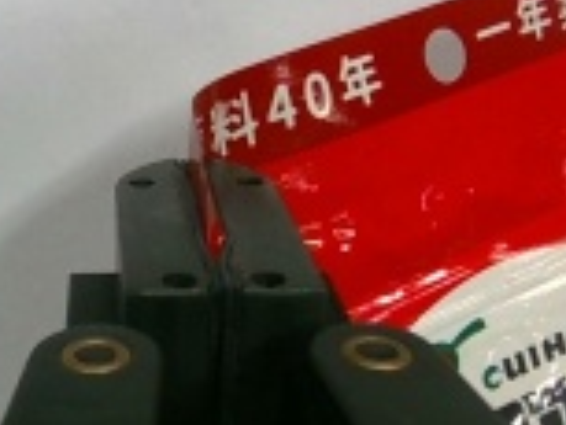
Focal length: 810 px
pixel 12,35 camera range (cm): 13
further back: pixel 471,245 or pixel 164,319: pixel 471,245
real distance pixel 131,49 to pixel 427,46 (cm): 5
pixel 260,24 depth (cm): 15
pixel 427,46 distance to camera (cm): 13
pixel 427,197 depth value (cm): 13
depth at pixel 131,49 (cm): 14
